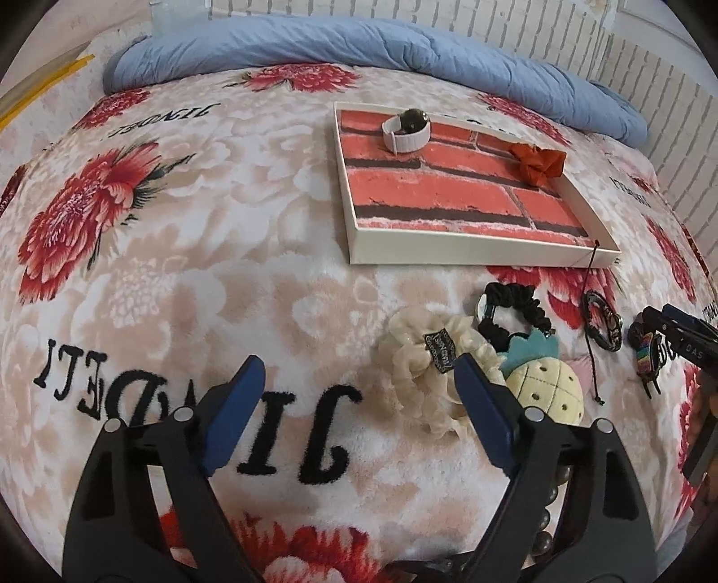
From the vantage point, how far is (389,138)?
0.885ft

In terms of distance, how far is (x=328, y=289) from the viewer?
7.15 inches

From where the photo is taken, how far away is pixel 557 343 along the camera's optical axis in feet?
0.484

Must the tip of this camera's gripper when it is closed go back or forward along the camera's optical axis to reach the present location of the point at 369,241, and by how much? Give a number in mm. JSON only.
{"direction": "forward", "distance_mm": 39}

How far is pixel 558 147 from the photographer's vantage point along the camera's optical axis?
1.448 ft

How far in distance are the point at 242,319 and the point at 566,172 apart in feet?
1.866

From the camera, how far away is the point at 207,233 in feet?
0.638

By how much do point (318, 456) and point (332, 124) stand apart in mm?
351

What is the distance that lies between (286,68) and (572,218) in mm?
662

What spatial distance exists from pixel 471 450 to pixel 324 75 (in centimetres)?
66.1

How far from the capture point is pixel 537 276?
0.723ft

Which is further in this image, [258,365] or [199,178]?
[199,178]

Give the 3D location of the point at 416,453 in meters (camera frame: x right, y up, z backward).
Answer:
(0.032, -0.093, -0.131)

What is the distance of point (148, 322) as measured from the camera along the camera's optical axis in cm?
14.8

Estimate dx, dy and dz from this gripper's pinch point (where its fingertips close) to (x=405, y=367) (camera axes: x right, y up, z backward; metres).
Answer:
(0.025, -0.008, -0.008)

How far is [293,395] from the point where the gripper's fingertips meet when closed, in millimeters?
45

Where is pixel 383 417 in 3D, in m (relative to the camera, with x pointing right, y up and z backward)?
(0.014, -0.074, -0.142)

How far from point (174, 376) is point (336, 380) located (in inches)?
3.95

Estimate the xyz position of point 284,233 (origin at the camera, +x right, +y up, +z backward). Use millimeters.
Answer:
(-56, 39, -202)

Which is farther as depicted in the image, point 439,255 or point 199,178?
point 199,178

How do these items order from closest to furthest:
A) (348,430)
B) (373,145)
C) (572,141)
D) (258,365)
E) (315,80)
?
(258,365)
(348,430)
(373,145)
(315,80)
(572,141)

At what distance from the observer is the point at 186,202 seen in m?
0.211

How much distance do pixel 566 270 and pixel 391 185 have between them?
0.676ft

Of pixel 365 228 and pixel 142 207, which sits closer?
pixel 365 228

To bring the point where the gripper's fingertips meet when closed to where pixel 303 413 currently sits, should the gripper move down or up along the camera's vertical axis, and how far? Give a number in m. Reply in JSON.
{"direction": "down", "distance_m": 0.035}

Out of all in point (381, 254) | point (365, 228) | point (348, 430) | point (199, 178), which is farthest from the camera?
point (199, 178)

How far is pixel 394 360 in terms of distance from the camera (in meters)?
0.144
